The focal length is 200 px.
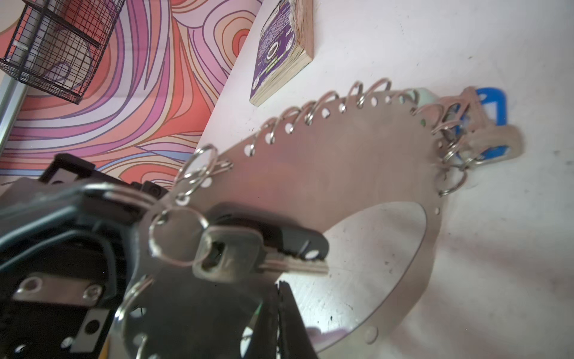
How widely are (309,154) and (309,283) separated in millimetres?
131

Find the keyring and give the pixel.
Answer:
[341,161]

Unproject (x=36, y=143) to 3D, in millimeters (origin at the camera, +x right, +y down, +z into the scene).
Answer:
(-564, -78, 474)

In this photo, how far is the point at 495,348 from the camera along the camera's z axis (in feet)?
0.306

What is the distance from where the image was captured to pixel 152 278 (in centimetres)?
6.3

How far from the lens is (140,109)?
55.5cm

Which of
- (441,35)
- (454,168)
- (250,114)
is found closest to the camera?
(454,168)

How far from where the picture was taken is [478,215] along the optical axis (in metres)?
0.112

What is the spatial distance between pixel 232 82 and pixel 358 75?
1.351 feet

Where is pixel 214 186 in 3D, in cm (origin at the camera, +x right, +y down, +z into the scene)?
(-2.1, 0.3, 7.0)

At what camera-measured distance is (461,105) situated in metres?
0.129

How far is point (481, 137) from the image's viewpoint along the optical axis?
0.372 ft

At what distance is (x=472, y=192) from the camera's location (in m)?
0.117

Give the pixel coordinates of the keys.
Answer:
[229,254]

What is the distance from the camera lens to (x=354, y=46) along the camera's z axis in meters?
0.234

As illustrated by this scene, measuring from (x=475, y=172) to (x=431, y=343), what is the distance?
94 mm

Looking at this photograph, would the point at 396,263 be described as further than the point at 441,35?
No

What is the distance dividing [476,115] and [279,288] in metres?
0.151
